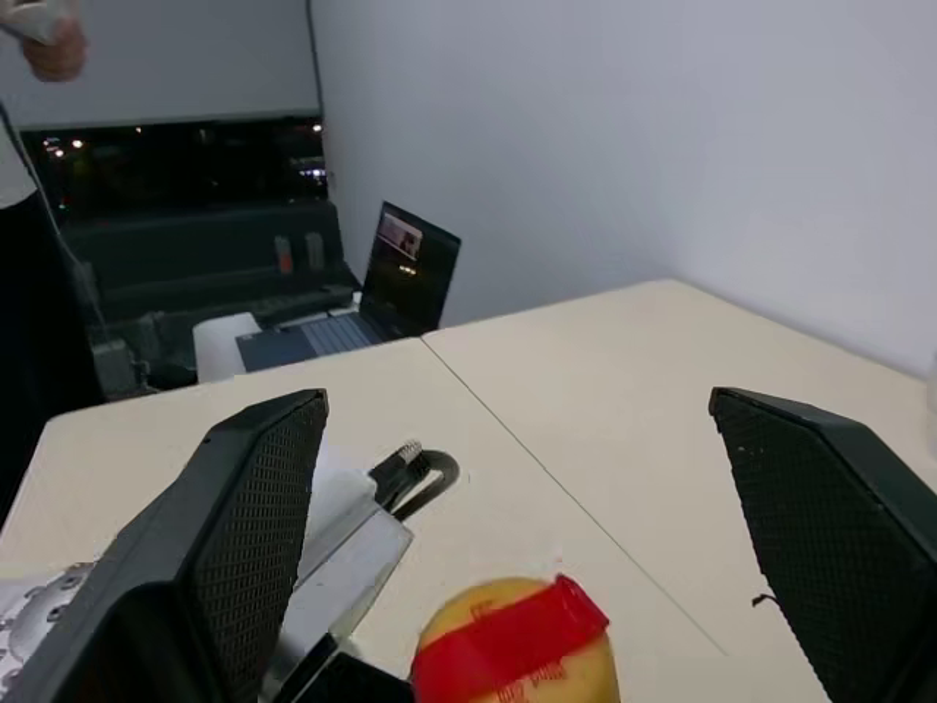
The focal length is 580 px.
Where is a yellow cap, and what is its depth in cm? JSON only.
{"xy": [514, 646], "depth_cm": 12.2}
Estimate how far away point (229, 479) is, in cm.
6.7
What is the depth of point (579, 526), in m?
0.405
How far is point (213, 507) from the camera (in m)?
0.063
